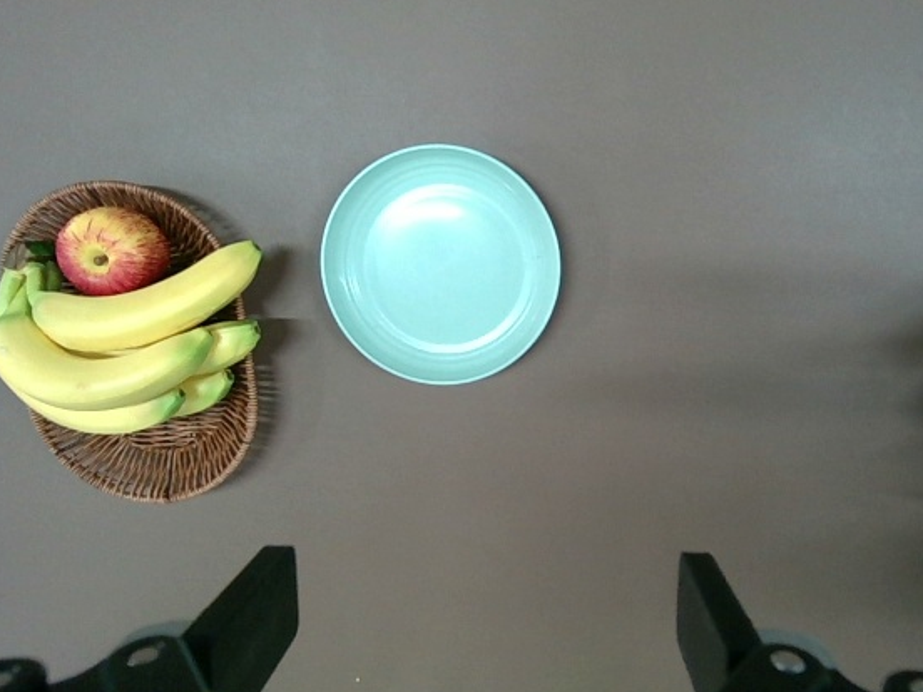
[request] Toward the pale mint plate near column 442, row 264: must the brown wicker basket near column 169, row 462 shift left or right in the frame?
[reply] Right.
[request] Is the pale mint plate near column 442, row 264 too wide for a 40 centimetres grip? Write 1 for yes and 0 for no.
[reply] 0
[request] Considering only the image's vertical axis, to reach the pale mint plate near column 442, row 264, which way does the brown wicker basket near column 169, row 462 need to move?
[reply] Up.
